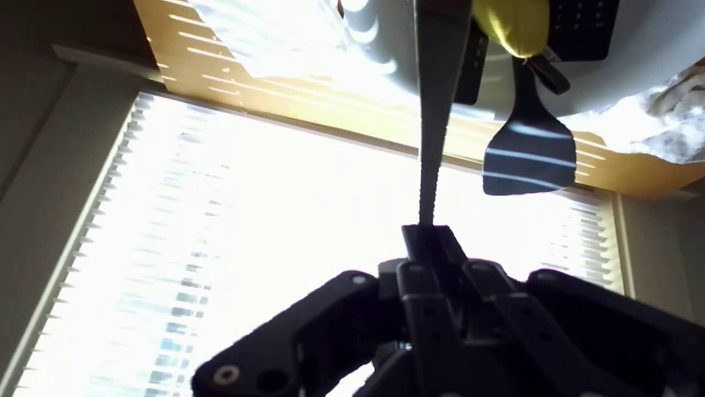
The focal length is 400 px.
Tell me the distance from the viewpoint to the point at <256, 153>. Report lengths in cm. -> 70.2
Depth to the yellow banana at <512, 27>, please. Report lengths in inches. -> 12.1
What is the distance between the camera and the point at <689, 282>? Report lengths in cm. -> 76.5
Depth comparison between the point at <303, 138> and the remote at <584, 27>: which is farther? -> point at <303, 138>
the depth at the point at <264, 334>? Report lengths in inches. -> 3.8
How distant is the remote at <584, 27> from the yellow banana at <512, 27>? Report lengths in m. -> 0.066
